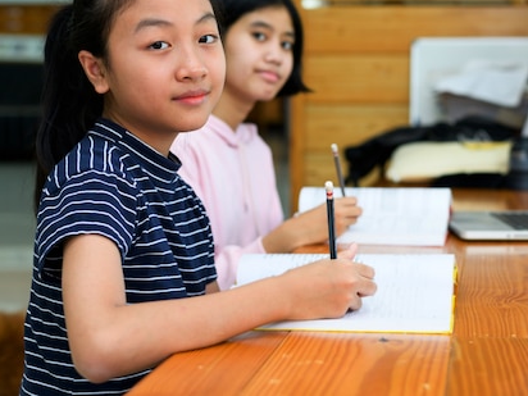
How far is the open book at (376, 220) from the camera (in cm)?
161.2
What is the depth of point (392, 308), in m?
1.042
